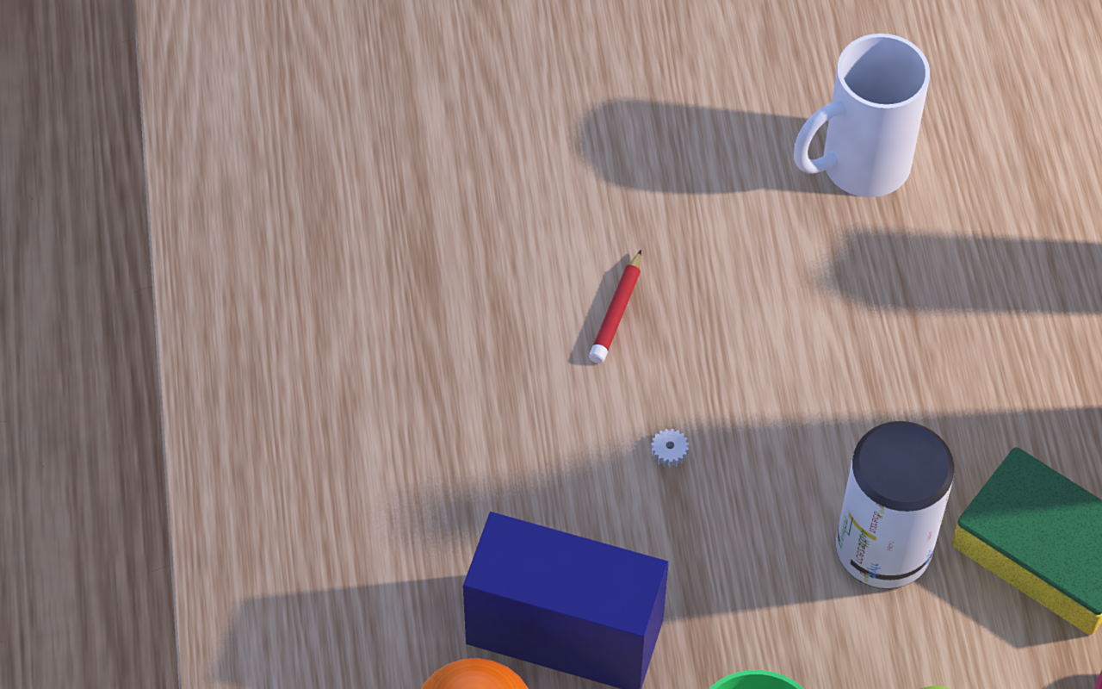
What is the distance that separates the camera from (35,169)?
9.481 feet

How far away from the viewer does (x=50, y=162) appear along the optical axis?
2.894 metres

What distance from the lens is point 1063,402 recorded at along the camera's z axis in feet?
6.353

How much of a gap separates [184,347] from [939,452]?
54.8 centimetres

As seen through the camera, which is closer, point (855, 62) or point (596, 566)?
point (596, 566)

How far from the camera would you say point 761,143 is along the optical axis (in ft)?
6.726

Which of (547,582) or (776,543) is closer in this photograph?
(547,582)

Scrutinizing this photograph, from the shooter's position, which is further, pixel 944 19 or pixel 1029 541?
pixel 944 19

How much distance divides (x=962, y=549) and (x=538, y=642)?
0.302 m

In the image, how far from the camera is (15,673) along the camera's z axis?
8.505ft

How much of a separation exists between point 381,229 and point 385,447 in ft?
0.597

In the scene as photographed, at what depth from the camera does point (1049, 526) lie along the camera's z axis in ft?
6.048

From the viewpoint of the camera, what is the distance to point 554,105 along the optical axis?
2.067m

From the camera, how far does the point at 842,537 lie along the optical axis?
6.051 ft

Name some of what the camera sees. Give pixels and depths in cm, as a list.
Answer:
- gear (666, 453): 190.4 cm
- block (564, 601): 175.5 cm

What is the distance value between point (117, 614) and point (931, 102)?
0.997 metres

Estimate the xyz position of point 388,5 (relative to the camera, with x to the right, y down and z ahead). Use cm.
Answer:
(-12.5, -26.1, 211.5)

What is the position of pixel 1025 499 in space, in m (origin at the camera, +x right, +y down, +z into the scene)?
(0.321, 0.104, 1.854)
